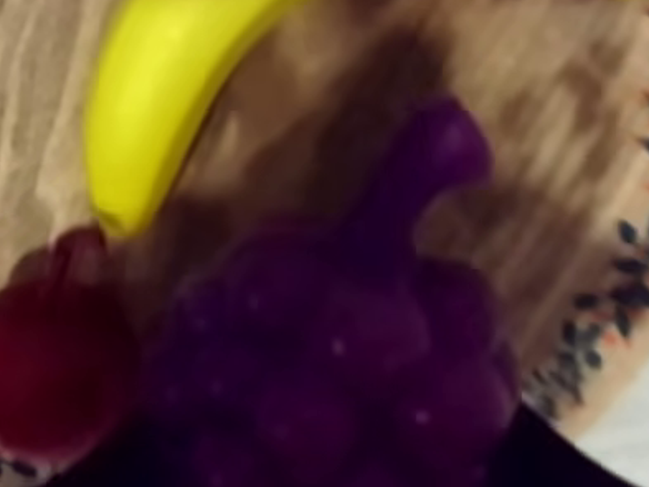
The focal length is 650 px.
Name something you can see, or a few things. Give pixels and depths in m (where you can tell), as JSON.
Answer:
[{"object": "banana", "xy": [205, 61], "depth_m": 0.125}, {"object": "grapes", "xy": [336, 373]}]

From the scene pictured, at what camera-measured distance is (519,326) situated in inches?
6.67

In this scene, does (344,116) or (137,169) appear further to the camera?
(344,116)

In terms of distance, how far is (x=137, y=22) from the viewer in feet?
0.392

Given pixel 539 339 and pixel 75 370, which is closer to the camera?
pixel 75 370

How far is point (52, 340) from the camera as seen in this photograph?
129 mm

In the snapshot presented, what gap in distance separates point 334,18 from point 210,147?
0.044 m

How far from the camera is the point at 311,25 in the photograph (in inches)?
5.93

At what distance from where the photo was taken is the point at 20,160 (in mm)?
156

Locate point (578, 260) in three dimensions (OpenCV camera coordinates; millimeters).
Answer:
(69, 4, 165)

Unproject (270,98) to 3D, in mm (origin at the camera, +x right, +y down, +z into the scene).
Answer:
(-14, -36, 155)

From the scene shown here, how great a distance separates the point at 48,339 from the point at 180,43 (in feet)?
0.223

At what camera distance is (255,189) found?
161 mm

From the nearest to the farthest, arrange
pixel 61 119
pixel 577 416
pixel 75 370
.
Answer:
pixel 75 370 < pixel 61 119 < pixel 577 416

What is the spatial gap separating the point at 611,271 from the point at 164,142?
12.1 centimetres

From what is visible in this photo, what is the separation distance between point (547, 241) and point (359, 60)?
69 mm

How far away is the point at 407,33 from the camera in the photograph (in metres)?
0.152

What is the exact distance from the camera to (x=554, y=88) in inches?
6.10
